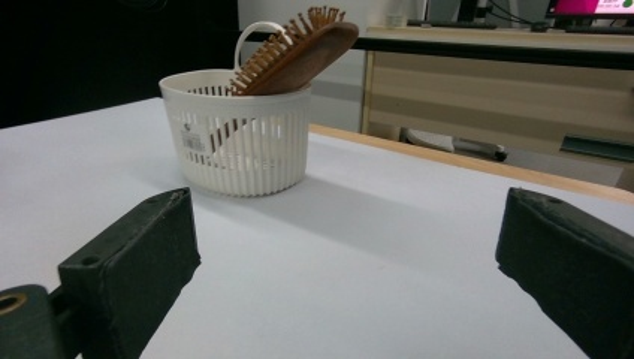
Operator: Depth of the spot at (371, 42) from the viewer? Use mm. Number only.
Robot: 1111
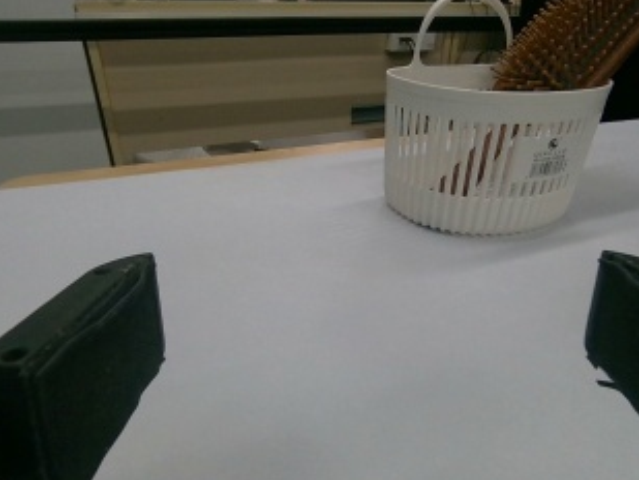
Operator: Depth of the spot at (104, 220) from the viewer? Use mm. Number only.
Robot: 344
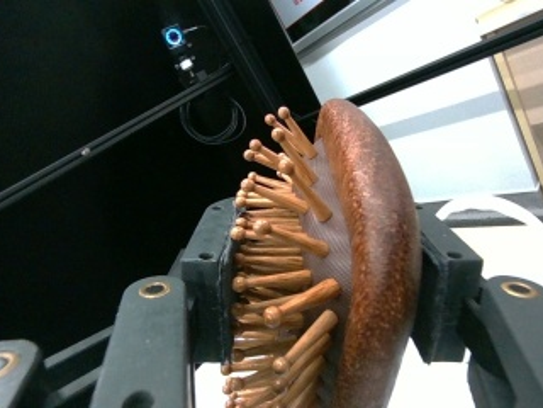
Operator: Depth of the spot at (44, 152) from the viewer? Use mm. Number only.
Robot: 1138
